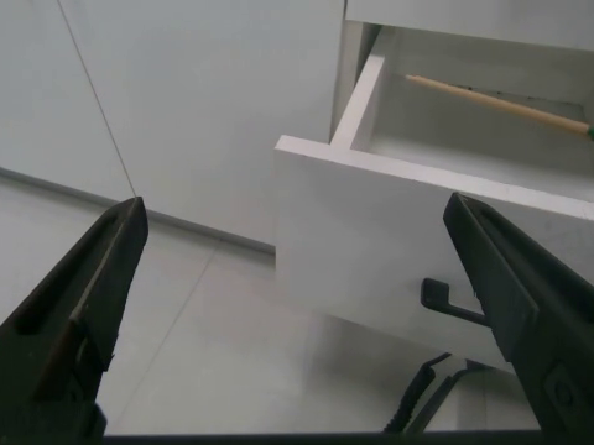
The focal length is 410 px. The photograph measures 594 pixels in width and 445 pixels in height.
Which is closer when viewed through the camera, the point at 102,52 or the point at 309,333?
the point at 102,52

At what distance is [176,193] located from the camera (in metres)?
0.73

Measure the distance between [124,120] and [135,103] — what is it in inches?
1.94

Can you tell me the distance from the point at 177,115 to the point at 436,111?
37.7cm

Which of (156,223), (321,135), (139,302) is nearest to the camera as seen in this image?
(321,135)

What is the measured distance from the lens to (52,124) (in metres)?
0.70

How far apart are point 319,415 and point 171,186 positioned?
0.46m

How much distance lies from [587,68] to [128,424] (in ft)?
2.81

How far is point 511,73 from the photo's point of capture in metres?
0.62

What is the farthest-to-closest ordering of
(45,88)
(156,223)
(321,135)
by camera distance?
1. (156,223)
2. (45,88)
3. (321,135)

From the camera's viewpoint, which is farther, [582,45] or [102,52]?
[102,52]

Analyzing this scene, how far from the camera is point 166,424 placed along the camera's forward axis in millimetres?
648

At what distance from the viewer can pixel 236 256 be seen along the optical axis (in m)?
0.85

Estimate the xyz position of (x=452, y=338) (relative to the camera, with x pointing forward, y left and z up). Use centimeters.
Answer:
(38.8, -14.0, -10.6)

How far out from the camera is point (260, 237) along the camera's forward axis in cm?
74.3

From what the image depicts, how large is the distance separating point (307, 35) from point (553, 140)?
1.205 feet

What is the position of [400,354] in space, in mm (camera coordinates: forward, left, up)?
(734, -177, -230)

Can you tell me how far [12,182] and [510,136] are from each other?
1056 millimetres

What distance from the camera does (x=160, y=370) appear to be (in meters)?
0.70

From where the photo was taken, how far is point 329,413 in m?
0.67

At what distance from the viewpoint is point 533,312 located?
0.09m

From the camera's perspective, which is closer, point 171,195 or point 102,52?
point 102,52

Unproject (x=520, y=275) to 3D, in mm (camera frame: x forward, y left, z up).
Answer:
(100, -51, -12)
